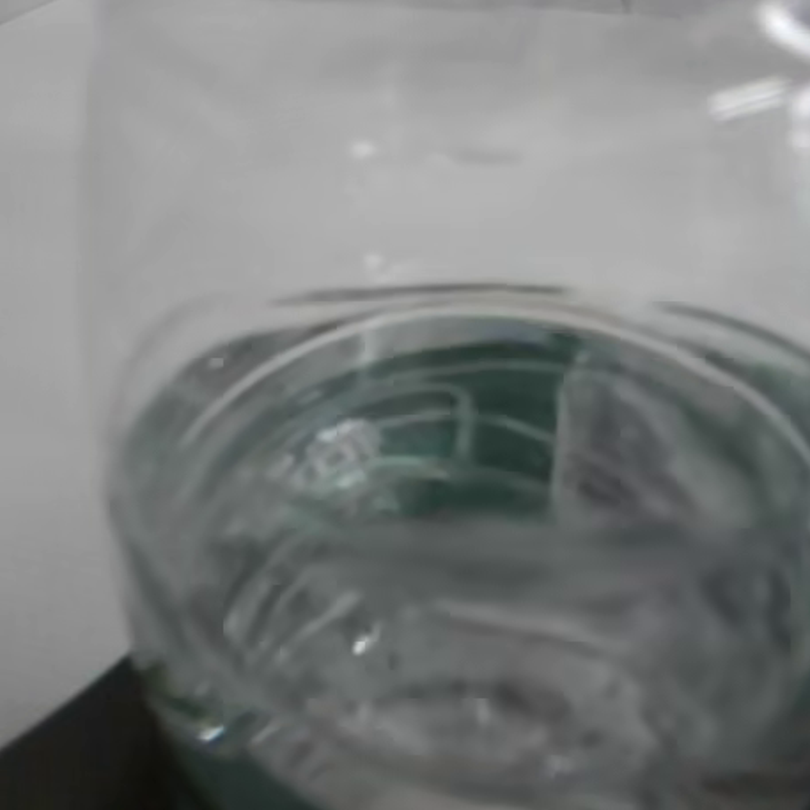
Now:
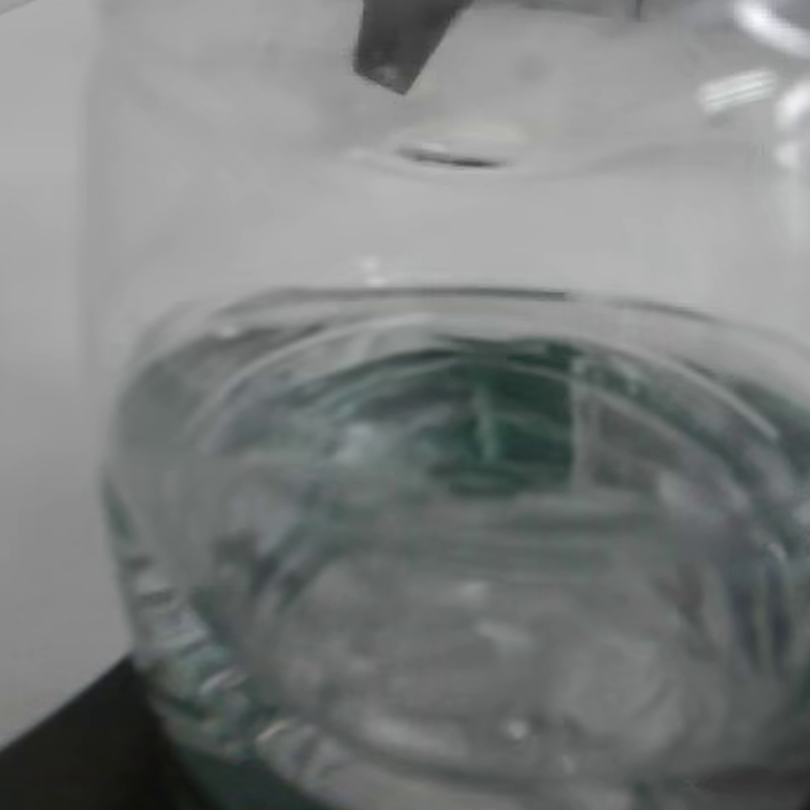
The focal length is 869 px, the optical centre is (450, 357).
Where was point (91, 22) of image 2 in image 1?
[83, 32]
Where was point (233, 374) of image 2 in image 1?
[229, 380]
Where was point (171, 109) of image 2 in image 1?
[164, 117]
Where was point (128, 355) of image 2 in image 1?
[125, 363]
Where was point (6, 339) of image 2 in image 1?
[3, 350]
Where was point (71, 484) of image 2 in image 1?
[70, 493]
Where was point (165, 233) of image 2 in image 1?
[160, 240]
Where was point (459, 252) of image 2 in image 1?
[454, 252]
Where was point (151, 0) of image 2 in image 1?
[143, 10]
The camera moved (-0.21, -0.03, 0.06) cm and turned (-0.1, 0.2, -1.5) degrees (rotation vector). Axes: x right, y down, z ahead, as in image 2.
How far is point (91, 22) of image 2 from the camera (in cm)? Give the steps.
Same point in image 1: (83, 32)
Lens distortion: small
Corrected for the turn = (83, 32) rotated by (0.1, -0.2, 1.5) degrees = (88, 20)
Parallax in x = 88 - 91 = -3 px, too small to triangulate
Estimated depth ≈ 54.4 cm
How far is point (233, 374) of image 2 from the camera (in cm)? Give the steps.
Same point in image 1: (229, 380)
Lens distortion: small
Corrected for the turn = (229, 380) rotated by (0.1, -0.2, 1.5) degrees = (225, 373)
Parallax in x = 225 - 233 = -8 px, too small to triangulate
Estimated depth ≈ 23.1 cm
